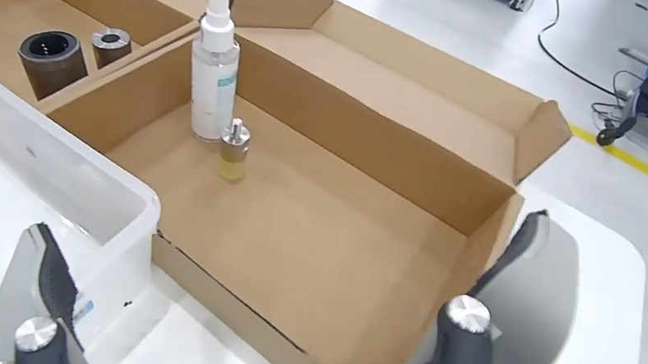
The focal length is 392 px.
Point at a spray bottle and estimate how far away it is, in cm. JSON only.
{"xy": [215, 70], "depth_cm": 32.3}
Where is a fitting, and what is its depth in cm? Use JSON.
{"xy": [233, 152], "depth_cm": 33.8}
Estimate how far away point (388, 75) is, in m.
0.491
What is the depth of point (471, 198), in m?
0.335
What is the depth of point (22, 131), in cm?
27.7
